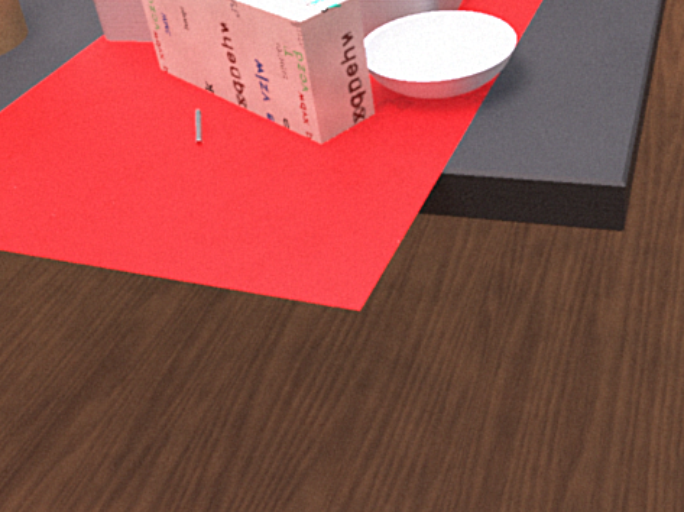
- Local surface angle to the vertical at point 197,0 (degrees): 0
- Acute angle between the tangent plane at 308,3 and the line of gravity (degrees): 90
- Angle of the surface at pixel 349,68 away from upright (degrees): 0
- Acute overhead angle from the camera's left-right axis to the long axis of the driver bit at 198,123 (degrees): 82
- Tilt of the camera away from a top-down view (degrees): 53
